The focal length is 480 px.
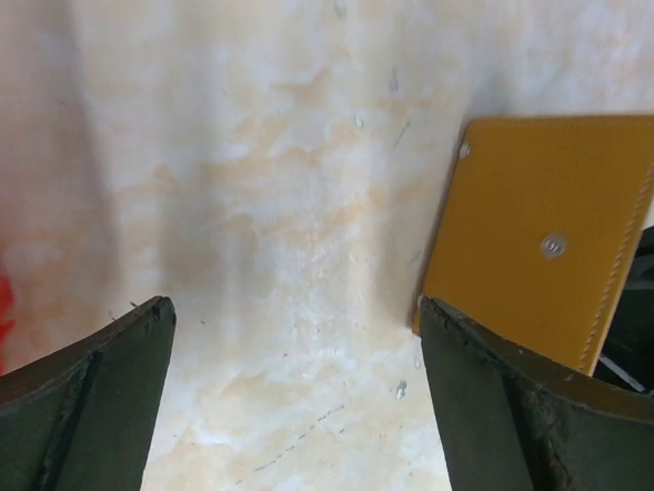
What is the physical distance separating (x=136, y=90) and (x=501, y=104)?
169 millimetres

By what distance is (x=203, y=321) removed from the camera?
7.66 inches

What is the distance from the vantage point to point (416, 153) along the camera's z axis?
22.4 centimetres

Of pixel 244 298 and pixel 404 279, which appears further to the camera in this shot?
pixel 404 279

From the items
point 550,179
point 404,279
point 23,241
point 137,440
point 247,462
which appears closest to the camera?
point 137,440

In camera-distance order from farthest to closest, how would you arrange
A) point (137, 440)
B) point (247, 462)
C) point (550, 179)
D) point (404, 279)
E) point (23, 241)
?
1. point (404, 279)
2. point (247, 462)
3. point (550, 179)
4. point (23, 241)
5. point (137, 440)

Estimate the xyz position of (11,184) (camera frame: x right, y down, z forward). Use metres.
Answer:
(-0.112, -0.022, 0.163)

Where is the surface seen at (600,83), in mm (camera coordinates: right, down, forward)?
(144, -86, 263)

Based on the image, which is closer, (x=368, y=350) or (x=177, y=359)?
(x=177, y=359)

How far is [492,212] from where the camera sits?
0.676 ft

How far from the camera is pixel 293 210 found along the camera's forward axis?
0.671 feet

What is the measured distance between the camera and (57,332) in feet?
0.569

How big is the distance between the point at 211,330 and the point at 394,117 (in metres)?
0.123

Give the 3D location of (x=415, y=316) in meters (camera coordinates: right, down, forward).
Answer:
(0.042, 0.034, 0.232)

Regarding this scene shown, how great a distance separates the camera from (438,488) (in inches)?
9.92

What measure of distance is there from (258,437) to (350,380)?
0.160ft

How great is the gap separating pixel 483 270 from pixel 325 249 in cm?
6.7

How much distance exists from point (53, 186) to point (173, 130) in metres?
0.048

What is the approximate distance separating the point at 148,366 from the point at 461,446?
80 mm

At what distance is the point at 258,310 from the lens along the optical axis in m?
0.203

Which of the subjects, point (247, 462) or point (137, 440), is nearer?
point (137, 440)

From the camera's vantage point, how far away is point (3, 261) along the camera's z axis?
0.538ft

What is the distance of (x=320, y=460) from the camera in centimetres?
22.3
